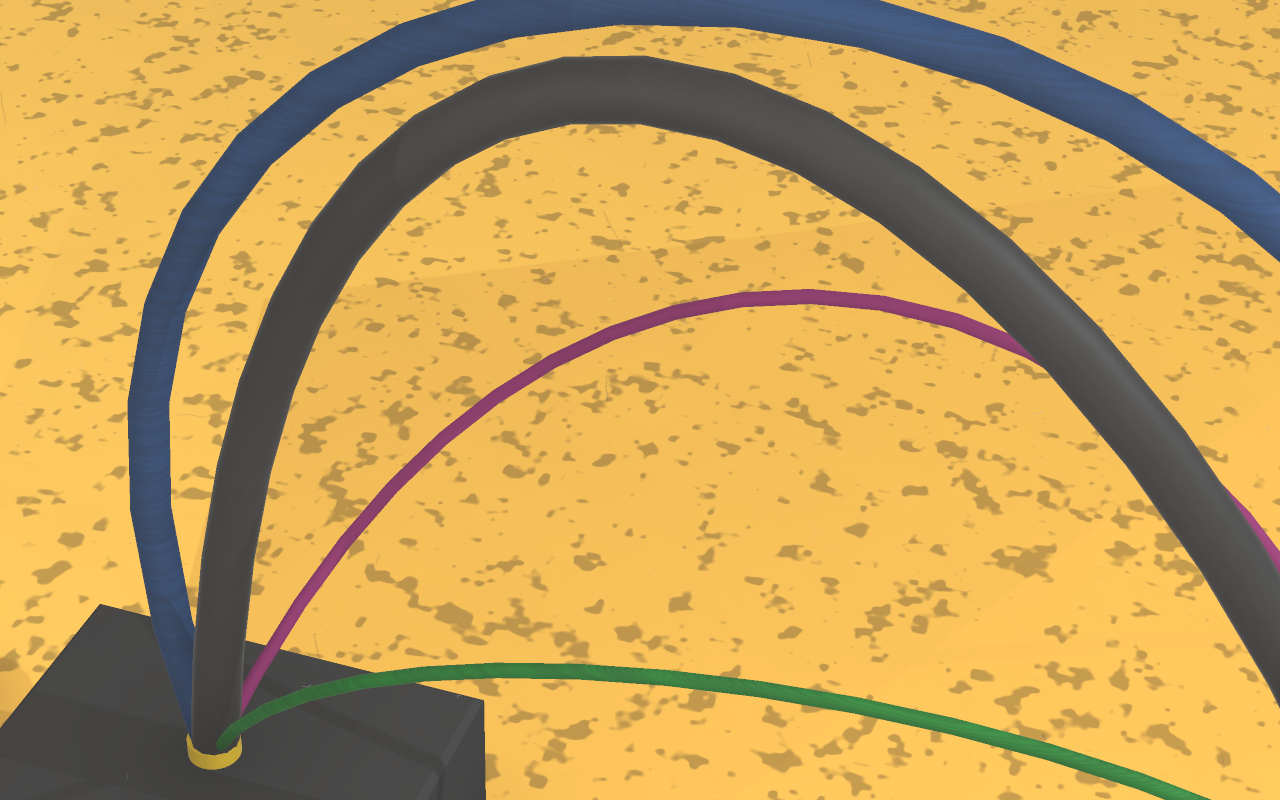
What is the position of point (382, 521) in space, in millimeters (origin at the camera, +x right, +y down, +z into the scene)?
(-88, 42, 829)

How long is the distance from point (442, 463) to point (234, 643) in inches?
9.34

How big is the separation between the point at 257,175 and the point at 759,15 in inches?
5.26

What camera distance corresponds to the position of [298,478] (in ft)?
2.781

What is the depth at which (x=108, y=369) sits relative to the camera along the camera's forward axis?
0.898 meters

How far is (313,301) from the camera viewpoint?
53.5 centimetres

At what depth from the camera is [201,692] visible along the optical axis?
2.090ft

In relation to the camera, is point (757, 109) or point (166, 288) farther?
point (166, 288)

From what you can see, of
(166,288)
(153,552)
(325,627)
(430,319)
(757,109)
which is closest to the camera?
(757,109)

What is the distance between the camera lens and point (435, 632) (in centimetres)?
78.3

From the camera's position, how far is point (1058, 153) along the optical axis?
1048mm

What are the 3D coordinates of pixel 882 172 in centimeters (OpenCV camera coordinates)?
(4.5, -4.2, 44.6)

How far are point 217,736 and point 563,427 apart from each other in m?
0.257

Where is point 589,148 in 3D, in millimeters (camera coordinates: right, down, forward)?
(-22, -108, 1041)

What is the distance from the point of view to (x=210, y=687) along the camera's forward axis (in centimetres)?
63.5

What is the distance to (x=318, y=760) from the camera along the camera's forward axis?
25.88 inches

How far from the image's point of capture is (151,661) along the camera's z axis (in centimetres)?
68.8

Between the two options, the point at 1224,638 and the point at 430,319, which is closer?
the point at 1224,638

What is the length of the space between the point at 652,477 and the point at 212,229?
11.94 inches

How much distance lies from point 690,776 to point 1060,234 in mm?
354

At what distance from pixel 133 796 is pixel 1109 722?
0.303 m

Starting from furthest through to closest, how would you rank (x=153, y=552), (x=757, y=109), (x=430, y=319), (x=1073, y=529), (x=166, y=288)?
(x=430, y=319) > (x=1073, y=529) > (x=153, y=552) > (x=166, y=288) > (x=757, y=109)
